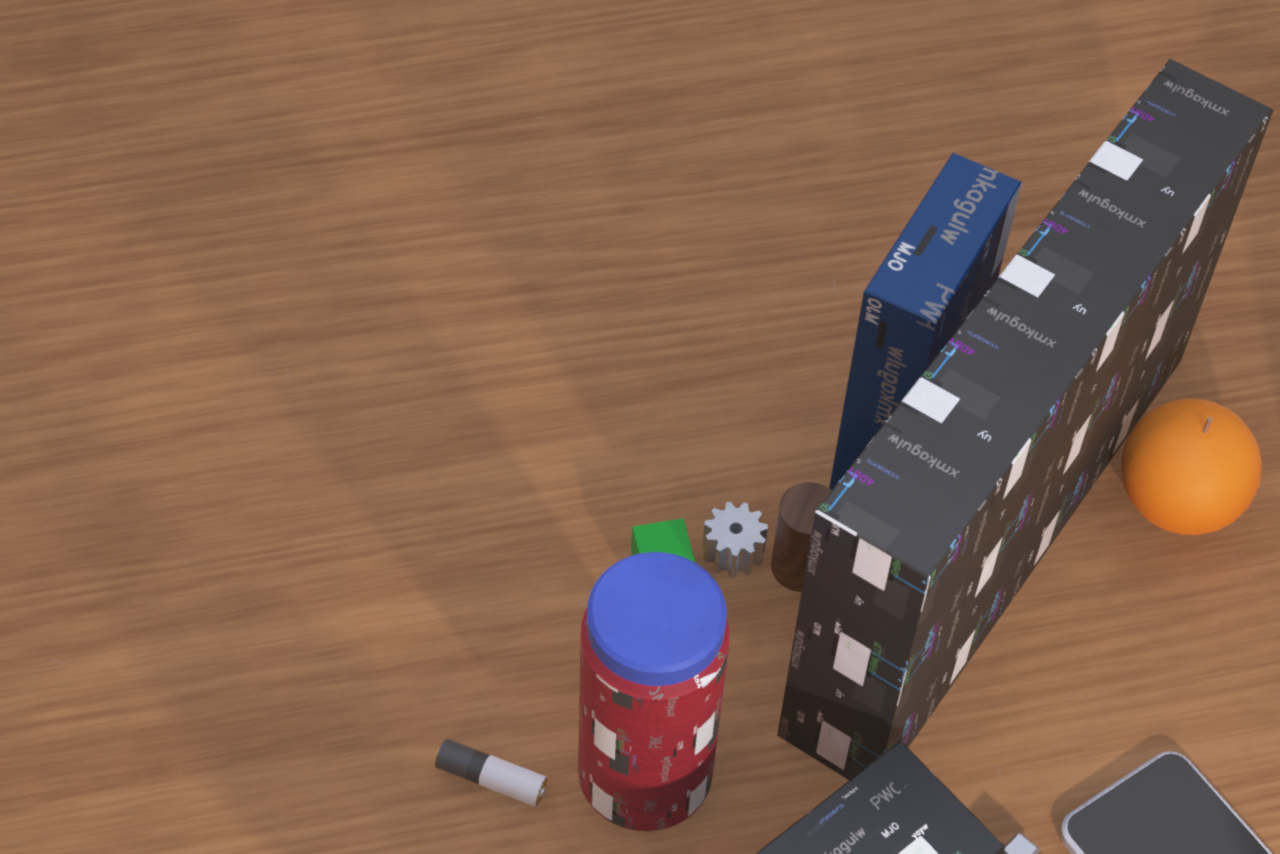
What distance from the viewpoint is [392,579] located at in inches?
45.23

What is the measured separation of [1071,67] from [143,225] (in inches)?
20.60

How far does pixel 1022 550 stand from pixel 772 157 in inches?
12.17

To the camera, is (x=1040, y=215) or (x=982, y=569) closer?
(x=982, y=569)

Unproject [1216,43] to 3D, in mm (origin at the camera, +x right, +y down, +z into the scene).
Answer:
(329, -219, 1367)

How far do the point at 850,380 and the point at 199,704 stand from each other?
335mm

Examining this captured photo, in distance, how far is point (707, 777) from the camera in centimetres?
106.3

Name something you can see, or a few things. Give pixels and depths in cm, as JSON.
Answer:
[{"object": "jar", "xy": [651, 690], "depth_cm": 96.8}, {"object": "gear", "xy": [734, 539], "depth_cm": 114.3}]

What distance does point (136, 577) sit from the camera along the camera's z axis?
114.5 centimetres

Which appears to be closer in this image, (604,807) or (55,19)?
(604,807)

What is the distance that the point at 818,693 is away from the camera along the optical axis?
105.4 centimetres

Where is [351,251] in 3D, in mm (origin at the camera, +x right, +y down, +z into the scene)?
(-152, -93, 1262)

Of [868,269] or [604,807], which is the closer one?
[604,807]

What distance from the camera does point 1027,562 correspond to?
1.132 metres

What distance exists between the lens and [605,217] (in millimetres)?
1280

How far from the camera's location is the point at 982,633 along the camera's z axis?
112.4 centimetres

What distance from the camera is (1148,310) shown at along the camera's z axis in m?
1.061

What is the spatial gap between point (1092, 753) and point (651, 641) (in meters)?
0.260
